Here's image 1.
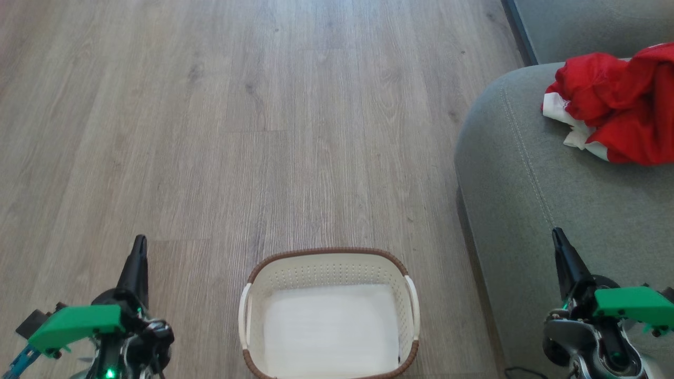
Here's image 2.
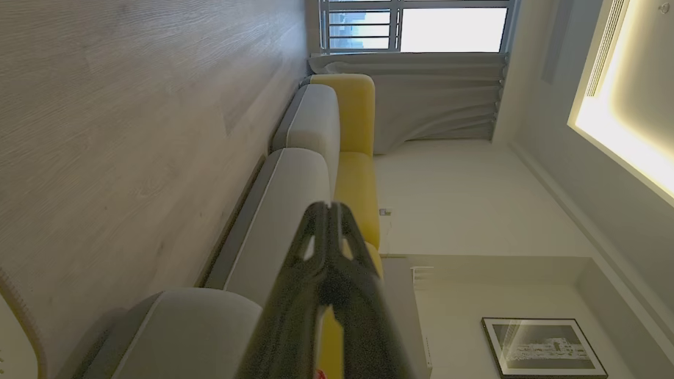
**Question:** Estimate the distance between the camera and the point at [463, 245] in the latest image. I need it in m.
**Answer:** 2.66 metres

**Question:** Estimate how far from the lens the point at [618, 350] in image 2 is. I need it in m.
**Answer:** 2.30 metres

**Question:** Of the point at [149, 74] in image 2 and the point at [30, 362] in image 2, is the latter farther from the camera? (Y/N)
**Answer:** N

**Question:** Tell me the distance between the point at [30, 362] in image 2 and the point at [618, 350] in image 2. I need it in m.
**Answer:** 3.00 metres

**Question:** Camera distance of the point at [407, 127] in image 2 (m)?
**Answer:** 3.86 metres

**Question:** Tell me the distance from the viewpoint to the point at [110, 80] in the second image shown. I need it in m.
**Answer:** 0.72 metres

